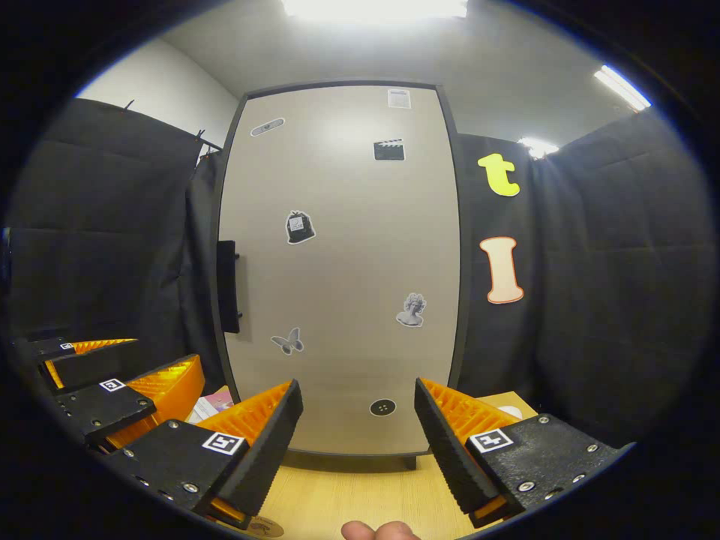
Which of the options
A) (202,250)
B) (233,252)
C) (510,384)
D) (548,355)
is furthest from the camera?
(202,250)

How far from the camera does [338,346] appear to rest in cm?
32.9

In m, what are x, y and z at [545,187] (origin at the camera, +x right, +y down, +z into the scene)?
(0.814, -0.419, 0.759)

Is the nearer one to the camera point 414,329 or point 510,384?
point 414,329

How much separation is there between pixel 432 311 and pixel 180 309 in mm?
1260

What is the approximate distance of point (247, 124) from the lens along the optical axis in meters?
0.326

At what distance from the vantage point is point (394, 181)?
313 mm

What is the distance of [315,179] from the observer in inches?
12.62

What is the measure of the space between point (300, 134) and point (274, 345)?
14.92 inches

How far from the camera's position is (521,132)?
3.377 ft

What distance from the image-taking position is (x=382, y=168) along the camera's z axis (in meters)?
0.314

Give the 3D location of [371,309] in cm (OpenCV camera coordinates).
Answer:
(1.6, 6.1, 32.3)

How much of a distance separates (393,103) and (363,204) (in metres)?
0.221

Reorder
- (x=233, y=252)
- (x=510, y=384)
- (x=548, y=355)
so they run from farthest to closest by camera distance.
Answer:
(x=510, y=384), (x=548, y=355), (x=233, y=252)

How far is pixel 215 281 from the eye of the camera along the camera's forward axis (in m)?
0.299

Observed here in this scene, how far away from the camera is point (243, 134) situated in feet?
1.072

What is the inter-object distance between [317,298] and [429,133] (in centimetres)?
33.2

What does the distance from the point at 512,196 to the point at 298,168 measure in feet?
3.379

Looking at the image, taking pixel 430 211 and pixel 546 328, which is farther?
pixel 546 328

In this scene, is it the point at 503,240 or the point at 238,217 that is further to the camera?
the point at 503,240

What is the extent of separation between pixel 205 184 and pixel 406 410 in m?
1.497

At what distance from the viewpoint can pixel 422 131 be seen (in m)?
0.306

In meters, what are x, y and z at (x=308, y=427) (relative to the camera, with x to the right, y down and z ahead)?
(-0.093, 0.327, 0.343)
